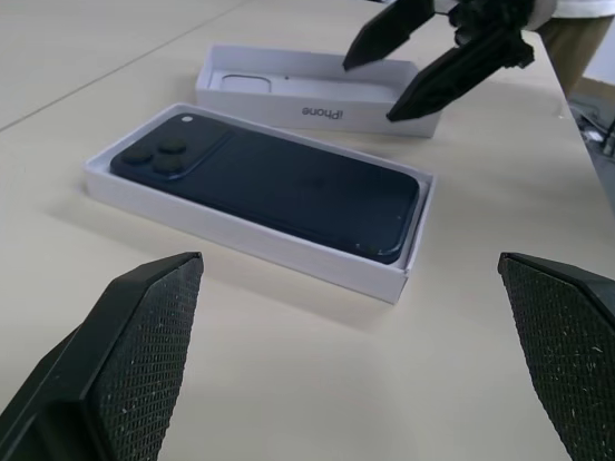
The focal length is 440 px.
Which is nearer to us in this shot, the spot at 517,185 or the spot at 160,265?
The spot at 160,265.
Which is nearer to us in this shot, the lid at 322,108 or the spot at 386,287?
The spot at 386,287.
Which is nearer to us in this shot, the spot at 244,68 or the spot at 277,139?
The spot at 277,139.
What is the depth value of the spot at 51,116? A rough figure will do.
0.29 m.
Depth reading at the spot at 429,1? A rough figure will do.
0.27 m.
